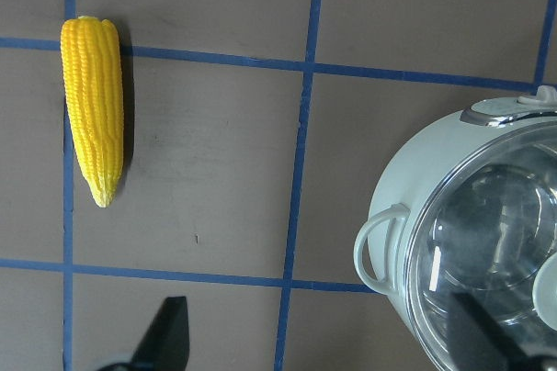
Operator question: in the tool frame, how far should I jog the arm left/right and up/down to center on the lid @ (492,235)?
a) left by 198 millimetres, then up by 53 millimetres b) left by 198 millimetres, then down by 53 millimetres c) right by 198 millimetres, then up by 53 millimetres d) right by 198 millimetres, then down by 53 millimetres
d) right by 198 millimetres, then down by 53 millimetres
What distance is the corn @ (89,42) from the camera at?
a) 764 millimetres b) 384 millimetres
b) 384 millimetres
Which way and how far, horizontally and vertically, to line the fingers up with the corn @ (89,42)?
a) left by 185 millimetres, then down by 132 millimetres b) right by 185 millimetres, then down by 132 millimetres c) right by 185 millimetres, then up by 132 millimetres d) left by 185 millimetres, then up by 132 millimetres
d) left by 185 millimetres, then up by 132 millimetres
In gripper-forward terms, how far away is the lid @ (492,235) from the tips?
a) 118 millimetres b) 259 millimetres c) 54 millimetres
b) 259 millimetres
